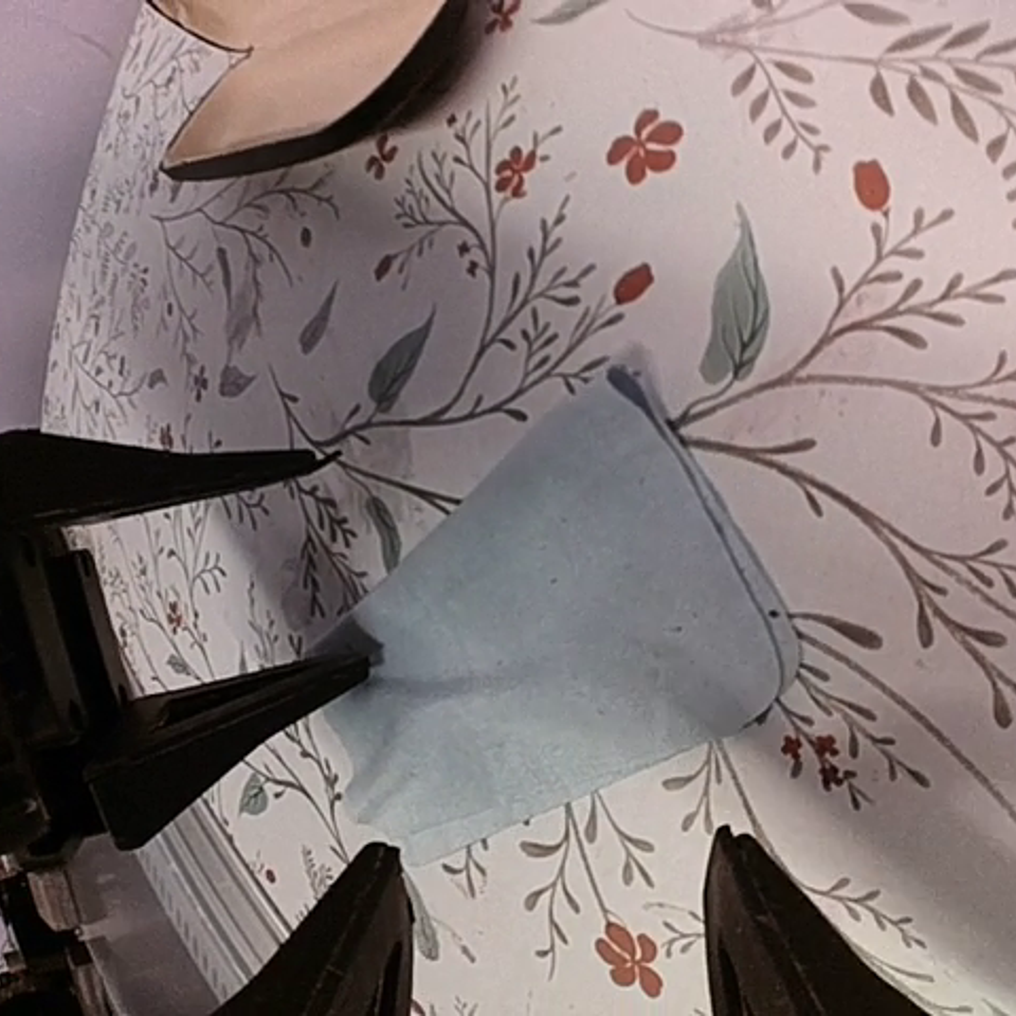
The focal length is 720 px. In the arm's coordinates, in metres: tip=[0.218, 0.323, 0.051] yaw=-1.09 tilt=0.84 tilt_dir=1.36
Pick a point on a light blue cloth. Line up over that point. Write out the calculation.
Light blue cloth: at (589, 625)
Going straight down, the gripper lands at: (701, 793)
Error right in the image ≈ -0.025 m
Error up in the image ≈ 0.031 m
Image right, in the arm's axes = (cos(yaw), sin(yaw)) = (cos(-1.09), sin(-1.09)) = (0.462, -0.887)
Image up, in the arm's axes = (-sin(yaw), cos(yaw)) = (0.887, 0.462)
Move = error right * image right + error up * image up = -0.025 * (0.462, -0.887) + 0.031 * (0.887, 0.462) = (0.016, 0.036) m
Goal = tip + move = (0.218, 0.323) + (0.016, 0.036) = (0.234, 0.359) m
Distance to move = sqrt(0.016^2 + 0.036^2) = 0.039 m
Lined up already (within 0.02 m)? 0.039 >= 0.02, so no
